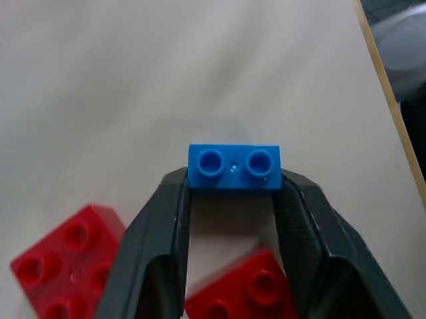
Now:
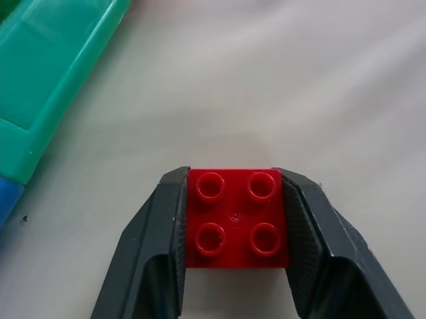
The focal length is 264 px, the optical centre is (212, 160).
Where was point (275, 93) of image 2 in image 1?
[133, 116]
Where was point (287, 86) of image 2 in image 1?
[144, 103]
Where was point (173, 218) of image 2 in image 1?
on the gripper
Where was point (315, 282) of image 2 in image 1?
on the gripper
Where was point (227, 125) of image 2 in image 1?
[95, 170]
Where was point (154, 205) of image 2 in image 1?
on the gripper
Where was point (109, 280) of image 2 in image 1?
on the gripper
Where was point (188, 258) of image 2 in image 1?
on the gripper
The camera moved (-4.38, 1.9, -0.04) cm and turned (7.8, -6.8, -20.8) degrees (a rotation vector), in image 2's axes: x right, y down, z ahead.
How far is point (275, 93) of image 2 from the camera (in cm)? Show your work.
Match in image 1: (133, 116)
Lens distortion: small
With the camera's turn undone = (133, 116) rotated by (-7.8, 6.8, 20.8) degrees = (180, 134)
Disparity in x = 180 - 275 = -95 px
Pixels from centre = 180 - 212 = -32 px
Depth = (focal length * move right - pixels from centre * move ahead) / disparity = (264 * (-4.38) - (-32) * (-0.04)) / (-95) = (-1156.32 - 1.28) / (-95) = -1157.6 / (-95) = 12.2 cm
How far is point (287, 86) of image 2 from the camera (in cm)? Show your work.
Match in image 1: (144, 103)
Lens distortion: small
With the camera's turn undone = (144, 103) rotated by (-7.8, 6.8, 20.8) degrees = (194, 126)
Disparity in x = 194 - 287 = -93 px
Pixels from centre = 194 - 212 = -18 px
Depth = (focal length * move right - pixels from centre * move ahead) / disparity = (264 * (-4.38) - (-18) * (-0.04)) / (-93) = (-1156.32 - 0.72) / (-93) = -1157.04 / (-93) = 12.4 cm
